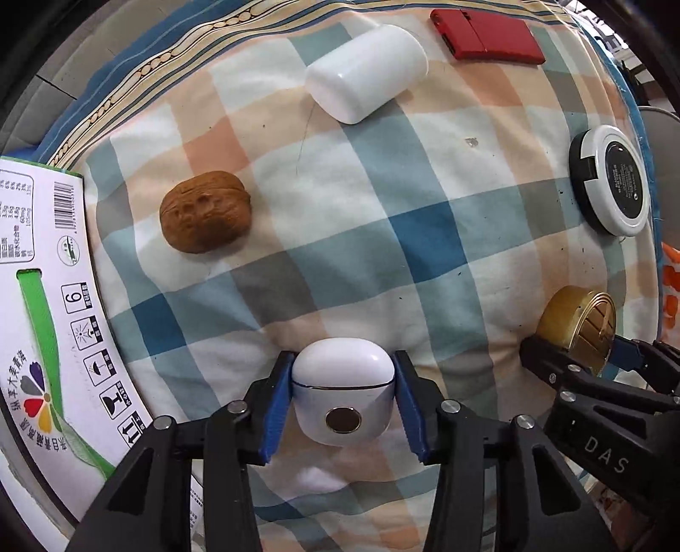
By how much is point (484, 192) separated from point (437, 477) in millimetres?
167

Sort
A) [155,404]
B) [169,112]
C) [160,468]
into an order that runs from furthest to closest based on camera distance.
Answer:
[155,404], [169,112], [160,468]

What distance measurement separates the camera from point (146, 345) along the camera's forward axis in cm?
11.2

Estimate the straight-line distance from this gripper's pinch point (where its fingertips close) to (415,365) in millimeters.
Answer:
39

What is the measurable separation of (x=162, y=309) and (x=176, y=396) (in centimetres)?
5.1

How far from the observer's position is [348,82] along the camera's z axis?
70 mm

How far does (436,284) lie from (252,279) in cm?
7.8

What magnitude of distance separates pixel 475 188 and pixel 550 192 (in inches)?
2.03

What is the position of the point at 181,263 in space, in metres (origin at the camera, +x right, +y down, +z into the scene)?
(-0.074, -0.012, 0.105)

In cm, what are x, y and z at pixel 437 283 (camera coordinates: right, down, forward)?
(4.1, -0.2, 10.6)

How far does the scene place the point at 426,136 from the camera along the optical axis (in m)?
0.096

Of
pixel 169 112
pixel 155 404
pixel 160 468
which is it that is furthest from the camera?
pixel 155 404

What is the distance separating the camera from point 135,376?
116 millimetres

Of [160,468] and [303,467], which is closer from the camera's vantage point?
[160,468]

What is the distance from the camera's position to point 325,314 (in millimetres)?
108

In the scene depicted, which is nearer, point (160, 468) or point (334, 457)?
point (160, 468)

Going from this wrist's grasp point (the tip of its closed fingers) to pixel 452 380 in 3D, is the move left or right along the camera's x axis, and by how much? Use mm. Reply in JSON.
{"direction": "right", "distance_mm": 56}

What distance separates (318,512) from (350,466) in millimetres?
56

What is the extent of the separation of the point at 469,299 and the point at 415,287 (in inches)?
1.08

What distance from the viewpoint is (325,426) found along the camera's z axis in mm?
101

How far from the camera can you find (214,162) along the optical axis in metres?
0.097

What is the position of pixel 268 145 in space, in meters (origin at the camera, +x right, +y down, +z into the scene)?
(-0.031, -0.061, 0.096)

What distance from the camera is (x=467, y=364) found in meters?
0.113

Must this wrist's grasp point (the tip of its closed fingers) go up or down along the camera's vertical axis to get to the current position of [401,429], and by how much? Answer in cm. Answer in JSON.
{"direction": "down", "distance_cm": 3.9}

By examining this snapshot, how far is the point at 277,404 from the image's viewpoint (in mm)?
84

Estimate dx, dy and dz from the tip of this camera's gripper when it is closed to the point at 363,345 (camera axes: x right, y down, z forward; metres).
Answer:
(0.009, -0.012, -0.027)
